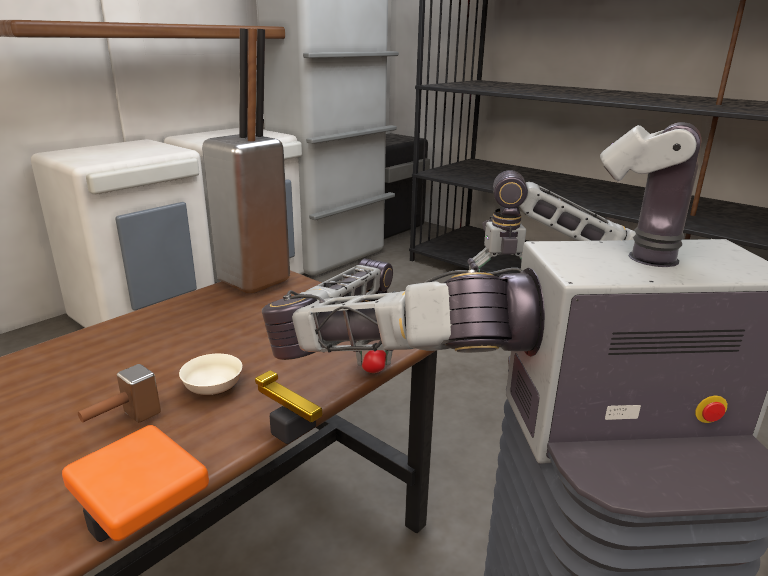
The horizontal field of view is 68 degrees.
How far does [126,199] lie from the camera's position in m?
2.94

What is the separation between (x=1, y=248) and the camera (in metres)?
3.12

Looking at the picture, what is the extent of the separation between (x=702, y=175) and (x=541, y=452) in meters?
2.92

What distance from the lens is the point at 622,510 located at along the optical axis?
729 millimetres

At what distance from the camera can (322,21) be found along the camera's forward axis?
3.45 metres

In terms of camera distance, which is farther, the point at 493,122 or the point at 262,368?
the point at 493,122

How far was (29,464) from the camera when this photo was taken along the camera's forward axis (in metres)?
1.17

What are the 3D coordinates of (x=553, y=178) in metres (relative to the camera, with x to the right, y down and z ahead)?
(1.200, -0.775, 4.046)

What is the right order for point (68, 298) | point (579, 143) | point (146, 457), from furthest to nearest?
point (579, 143)
point (68, 298)
point (146, 457)

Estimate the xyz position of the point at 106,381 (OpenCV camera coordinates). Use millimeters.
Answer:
(-700, 236, 1443)

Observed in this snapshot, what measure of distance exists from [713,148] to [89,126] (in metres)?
3.79

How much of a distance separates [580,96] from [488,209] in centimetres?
157.8

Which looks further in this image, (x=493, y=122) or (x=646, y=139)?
(x=493, y=122)

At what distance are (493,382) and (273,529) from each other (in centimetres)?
133.3

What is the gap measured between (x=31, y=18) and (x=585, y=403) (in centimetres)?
335.8

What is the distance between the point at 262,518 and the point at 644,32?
11.916ft

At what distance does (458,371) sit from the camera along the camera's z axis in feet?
9.72

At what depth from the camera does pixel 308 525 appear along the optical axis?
6.633ft

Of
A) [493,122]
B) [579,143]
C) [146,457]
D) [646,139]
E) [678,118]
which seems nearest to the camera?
[646,139]

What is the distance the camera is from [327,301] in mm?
1009

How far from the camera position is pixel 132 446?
3.488 ft

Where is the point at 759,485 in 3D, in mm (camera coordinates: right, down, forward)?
(505, 265, 768)
